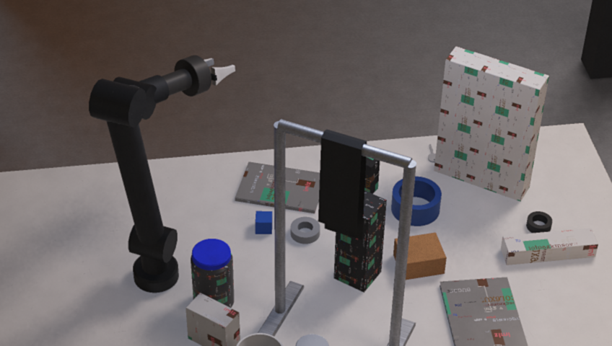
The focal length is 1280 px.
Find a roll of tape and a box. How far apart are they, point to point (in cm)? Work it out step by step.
Roll of tape: at (421, 211), depth ~ 263.9 cm
Box: at (423, 256), depth ~ 253.6 cm
Offset across the image ~ 8.5 cm
Depth offset = 263.9 - 253.6 = 10.3 cm
Distance = sqrt(offset across the image**2 + depth offset**2) = sqrt(8.5**2 + 10.3**2) = 13.4 cm
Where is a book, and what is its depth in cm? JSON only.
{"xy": [263, 187], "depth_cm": 273.5}
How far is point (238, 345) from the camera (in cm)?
232.2
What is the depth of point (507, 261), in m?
2.578
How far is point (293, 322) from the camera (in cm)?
246.6
